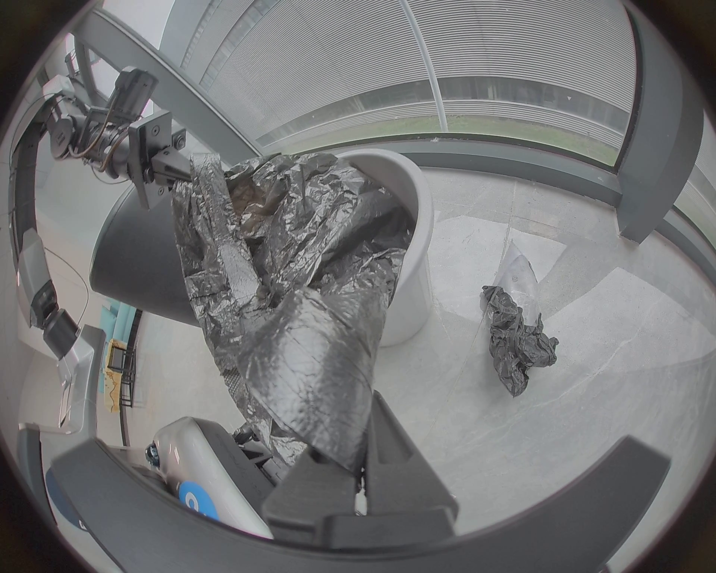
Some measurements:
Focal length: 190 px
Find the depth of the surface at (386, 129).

0.492 m, roughly.

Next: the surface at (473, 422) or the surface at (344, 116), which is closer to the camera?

The surface at (473, 422) is the nearer one.

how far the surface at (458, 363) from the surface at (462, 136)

It's about 0.542 m.

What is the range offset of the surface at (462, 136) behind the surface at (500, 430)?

Approximately 0.180 m.

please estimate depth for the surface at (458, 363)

Its depth is about 0.281 m.

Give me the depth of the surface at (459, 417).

Its depth is about 0.247 m.

